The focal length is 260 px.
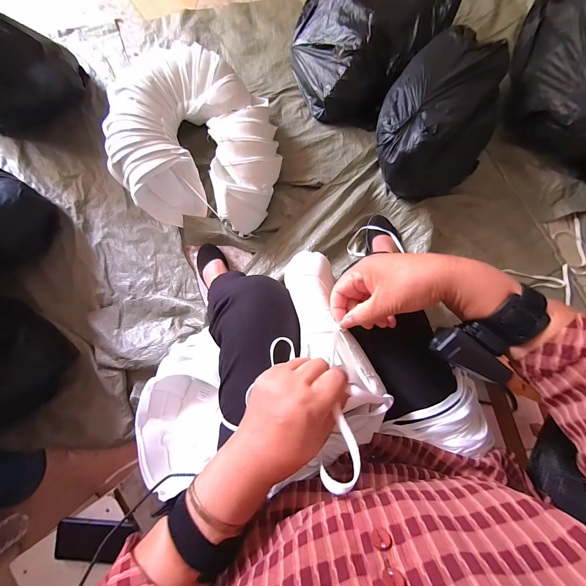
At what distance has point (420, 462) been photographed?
293mm

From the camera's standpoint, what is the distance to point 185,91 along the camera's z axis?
743 millimetres

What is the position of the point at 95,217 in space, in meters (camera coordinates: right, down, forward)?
(-0.641, -0.244, 0.857)

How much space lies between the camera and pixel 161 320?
813mm

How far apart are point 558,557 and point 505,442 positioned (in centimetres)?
50.8

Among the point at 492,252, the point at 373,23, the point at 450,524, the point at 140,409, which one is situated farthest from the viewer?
the point at 492,252

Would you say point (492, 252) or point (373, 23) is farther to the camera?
point (492, 252)

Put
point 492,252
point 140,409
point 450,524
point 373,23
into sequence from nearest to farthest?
point 450,524 → point 140,409 → point 373,23 → point 492,252

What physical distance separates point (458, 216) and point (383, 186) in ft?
0.837

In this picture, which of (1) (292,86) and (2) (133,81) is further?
(1) (292,86)

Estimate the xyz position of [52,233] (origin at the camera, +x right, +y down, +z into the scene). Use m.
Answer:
(-0.760, -0.189, 0.836)

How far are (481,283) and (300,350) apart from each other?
202 millimetres

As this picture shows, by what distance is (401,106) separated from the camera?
0.638 m

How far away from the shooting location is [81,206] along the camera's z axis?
854 millimetres

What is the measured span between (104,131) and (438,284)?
3.084 ft

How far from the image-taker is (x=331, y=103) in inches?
31.97

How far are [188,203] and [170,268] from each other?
0.695 feet

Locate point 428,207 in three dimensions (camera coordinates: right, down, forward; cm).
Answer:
(40.2, -25.4, 78.5)

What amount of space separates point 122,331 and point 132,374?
13.1cm

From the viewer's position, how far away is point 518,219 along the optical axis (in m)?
0.854

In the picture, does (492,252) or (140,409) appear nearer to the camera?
(140,409)

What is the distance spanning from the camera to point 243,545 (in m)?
0.238

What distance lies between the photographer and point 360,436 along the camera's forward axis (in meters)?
0.314
